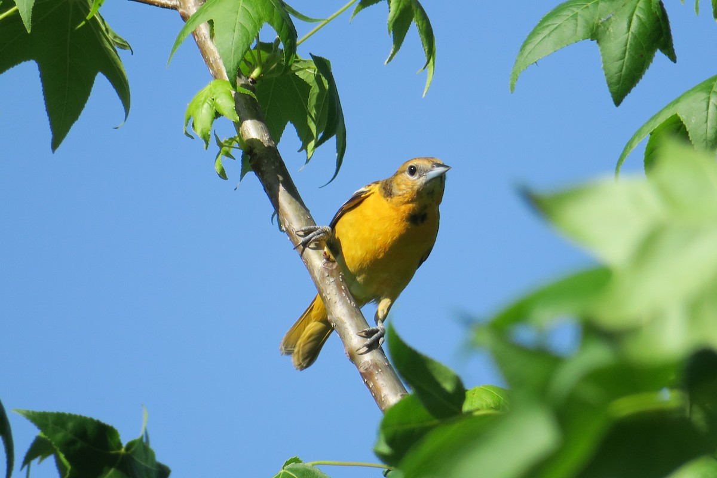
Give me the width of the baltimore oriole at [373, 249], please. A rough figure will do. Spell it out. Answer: Sixty-five millimetres
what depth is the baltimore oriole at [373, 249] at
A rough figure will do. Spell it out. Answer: Seven hundred thirty-seven millimetres
